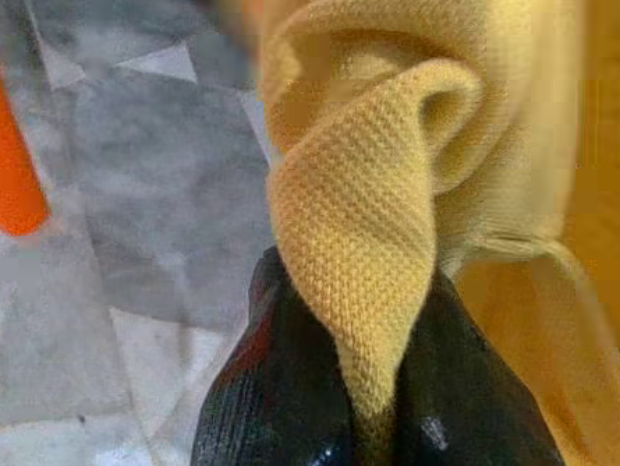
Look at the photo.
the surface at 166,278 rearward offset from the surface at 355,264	28.8 in.
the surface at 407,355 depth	2.5 in.
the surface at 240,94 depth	38.5 in.
